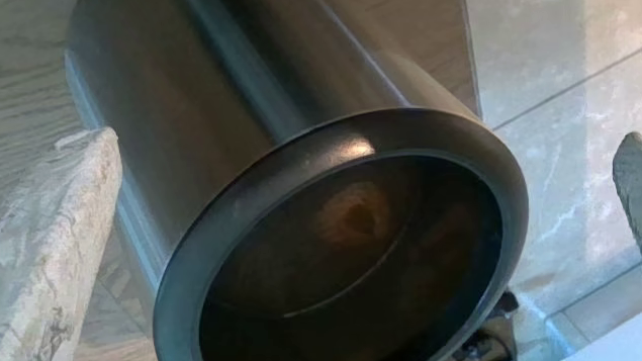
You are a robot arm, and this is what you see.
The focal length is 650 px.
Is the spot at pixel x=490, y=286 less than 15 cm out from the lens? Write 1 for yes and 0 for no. 0
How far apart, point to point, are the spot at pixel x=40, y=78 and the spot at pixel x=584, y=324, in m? Around 0.863 m.
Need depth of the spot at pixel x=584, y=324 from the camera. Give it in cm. The depth is 101.7 cm.
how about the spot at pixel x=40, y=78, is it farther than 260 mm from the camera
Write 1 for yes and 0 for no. 1
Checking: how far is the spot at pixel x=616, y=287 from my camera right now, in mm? 1048 mm or so.
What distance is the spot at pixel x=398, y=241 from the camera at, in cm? The spot at pixel x=398, y=241 sits about 40.7 cm away.
